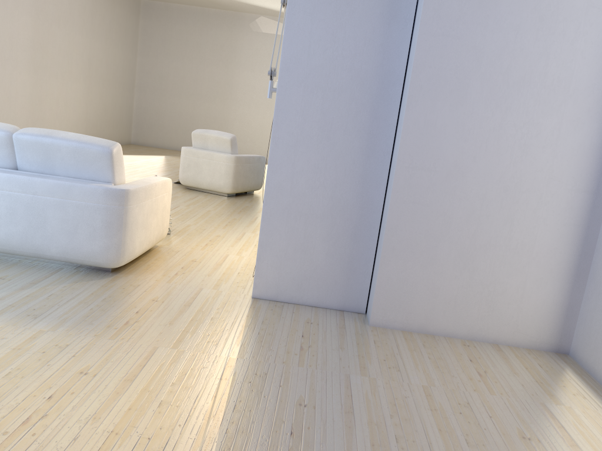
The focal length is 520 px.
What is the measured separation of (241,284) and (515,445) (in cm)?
197

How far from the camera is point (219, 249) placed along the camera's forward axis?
4.32 metres

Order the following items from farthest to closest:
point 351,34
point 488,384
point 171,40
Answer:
point 171,40, point 351,34, point 488,384

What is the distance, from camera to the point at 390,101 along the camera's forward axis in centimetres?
300

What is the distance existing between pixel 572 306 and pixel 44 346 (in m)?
2.77

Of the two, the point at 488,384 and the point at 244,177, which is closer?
the point at 488,384

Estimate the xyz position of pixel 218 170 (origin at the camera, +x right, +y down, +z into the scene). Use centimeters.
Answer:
(-110, -73, 697)

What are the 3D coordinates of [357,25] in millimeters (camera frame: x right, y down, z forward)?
(319, -1127, 2935)

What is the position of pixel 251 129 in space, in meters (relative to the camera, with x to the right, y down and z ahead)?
(-1.26, -2.46, 13.36)

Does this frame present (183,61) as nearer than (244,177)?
No

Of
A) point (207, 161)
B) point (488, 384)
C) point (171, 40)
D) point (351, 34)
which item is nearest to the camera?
point (488, 384)

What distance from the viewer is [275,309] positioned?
3.11 m

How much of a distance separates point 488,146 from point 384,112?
2.01 ft

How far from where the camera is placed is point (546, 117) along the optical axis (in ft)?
9.16

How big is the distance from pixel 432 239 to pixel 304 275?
2.65 ft

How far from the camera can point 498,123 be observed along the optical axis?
2811 mm

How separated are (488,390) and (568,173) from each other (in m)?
1.27

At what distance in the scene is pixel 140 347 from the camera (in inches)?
94.4

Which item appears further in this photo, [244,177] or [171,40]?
[171,40]

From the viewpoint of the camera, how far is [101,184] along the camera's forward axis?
128 inches

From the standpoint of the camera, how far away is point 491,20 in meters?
2.72

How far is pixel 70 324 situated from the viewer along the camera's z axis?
254 centimetres

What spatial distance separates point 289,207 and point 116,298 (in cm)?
112
